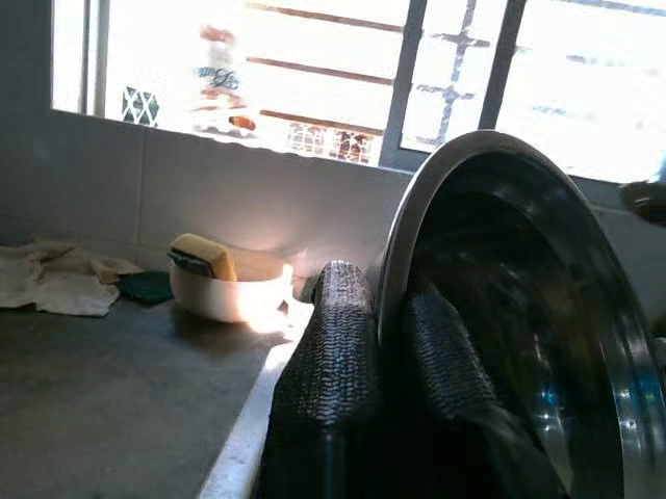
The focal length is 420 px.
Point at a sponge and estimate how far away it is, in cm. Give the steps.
Position in the image: (202, 257)
Opposite edges: (171, 247), (234, 265)
Span in pixels = √((234 - 171)² + (265 - 247)²) = 66 px
True span ≈ 7.0 cm
Distance from the camera = focal length × true span / span in pixels = 420 × 7.0 / 66 = 44.5 cm
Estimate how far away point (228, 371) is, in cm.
37.5
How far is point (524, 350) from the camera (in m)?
0.179
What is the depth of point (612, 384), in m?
0.168
